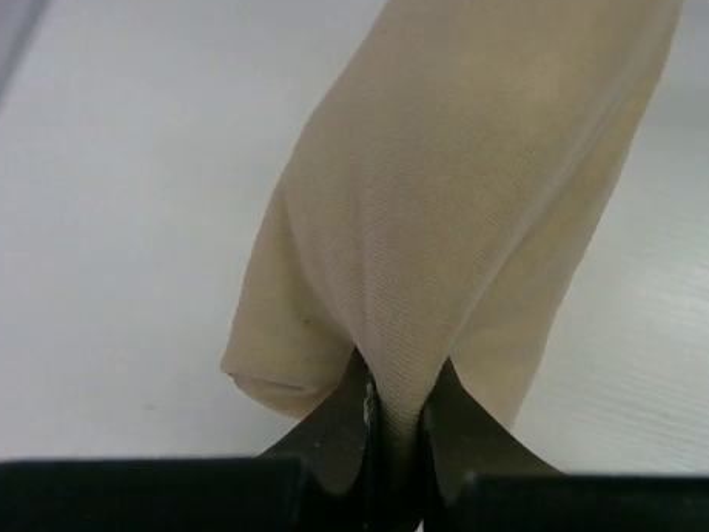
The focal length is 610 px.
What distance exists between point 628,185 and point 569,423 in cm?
13.3

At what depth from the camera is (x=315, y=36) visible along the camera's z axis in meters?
0.402

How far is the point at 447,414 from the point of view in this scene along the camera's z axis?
0.097m

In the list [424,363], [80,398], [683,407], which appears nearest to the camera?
[424,363]

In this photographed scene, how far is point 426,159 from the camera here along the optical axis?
11.6 cm

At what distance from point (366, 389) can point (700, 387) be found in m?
0.247

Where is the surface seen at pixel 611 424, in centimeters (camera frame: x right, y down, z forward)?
(12.9, 8.0, 29.3)

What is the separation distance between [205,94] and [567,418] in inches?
12.05

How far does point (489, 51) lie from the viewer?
12.2 centimetres

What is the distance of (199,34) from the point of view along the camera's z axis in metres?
0.429

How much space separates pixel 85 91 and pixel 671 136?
1.274 feet

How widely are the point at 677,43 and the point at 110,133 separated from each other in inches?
14.42

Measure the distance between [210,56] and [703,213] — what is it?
326mm

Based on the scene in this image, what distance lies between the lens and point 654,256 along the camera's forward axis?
30.7cm

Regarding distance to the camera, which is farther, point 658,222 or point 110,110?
point 110,110

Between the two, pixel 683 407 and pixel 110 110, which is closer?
pixel 683 407

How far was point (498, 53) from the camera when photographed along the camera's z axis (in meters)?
0.121

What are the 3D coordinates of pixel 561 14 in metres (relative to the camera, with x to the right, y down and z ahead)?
(0.043, -0.052, 0.123)

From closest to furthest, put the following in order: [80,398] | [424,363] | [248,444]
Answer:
[424,363], [248,444], [80,398]

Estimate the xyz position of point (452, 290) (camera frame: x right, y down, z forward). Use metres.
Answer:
(0.018, 0.005, 0.110)

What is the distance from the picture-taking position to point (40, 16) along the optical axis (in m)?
0.477

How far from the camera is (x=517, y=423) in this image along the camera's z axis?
12.03 inches

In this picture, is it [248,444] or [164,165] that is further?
[164,165]
